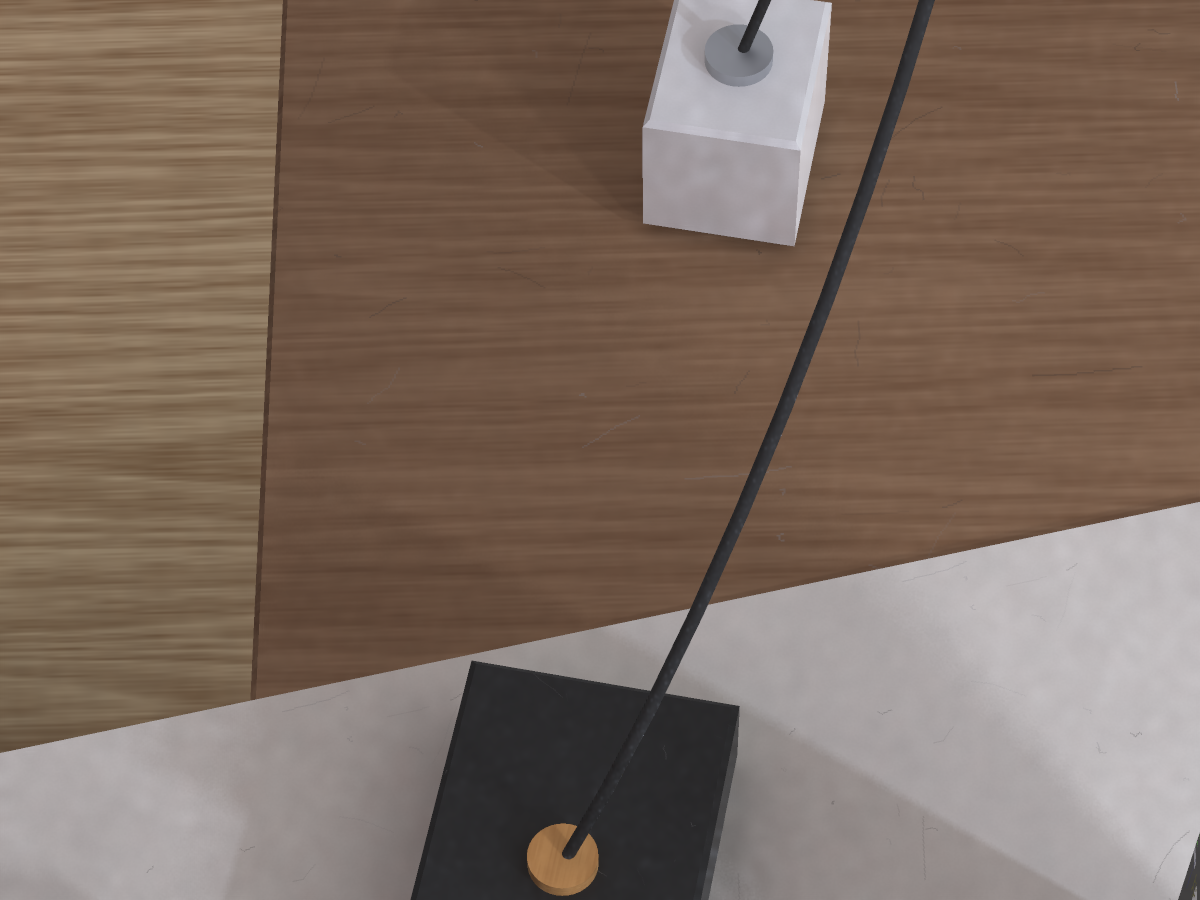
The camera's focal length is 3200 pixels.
Query: What distance separates the surface at (353, 599) from the surface at (634, 805)? [mm] Say it as you would aloud.
Result: one hundred thirty-six millimetres
Query: I want to know how far the surface at (323, 383) is from the camera. [mm] Say it as you would aloud.
Result: one thousand seventy-five millimetres
Query: How much distance separates the camera from the surface at (886, 707)? [mm] Say it as you would aloud.
Result: one thousand two millimetres
Query: Which one's further back, the surface at (216, 107) or the surface at (990, 613)?
Result: the surface at (216, 107)
Query: What's the distance to the surface at (462, 197) from the camera position? [mm] Say it as you would aloud.
Result: one thousand one hundred eighteen millimetres
